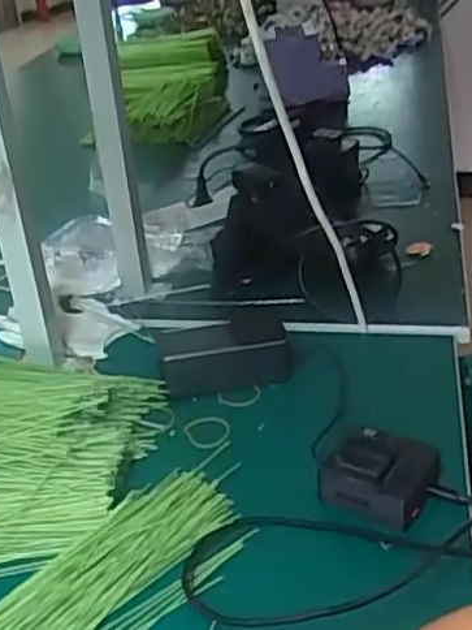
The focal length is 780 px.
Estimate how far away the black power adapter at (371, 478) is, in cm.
62.8
